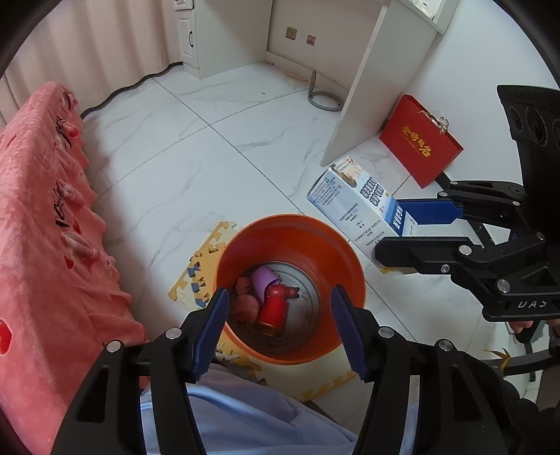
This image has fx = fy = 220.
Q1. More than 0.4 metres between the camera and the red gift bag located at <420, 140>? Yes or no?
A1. yes

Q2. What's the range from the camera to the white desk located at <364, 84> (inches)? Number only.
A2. 19.1

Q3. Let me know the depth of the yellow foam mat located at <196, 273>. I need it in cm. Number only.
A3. 60.1

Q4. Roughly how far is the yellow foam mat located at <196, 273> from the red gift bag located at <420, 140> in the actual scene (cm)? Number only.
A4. 105.5

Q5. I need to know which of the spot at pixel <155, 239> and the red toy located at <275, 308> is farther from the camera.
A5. spot at pixel <155, 239>

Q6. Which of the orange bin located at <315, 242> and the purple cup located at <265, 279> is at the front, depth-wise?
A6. orange bin

